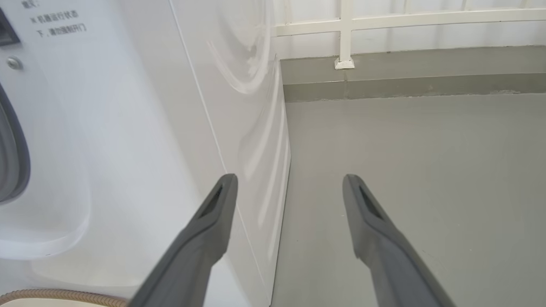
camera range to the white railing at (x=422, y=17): 37.4 inches
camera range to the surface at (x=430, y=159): 27.8 inches
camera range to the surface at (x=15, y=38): 6.4 inches
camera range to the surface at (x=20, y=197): 10.9 inches
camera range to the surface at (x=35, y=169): 9.6 inches
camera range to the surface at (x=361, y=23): 39.3 inches
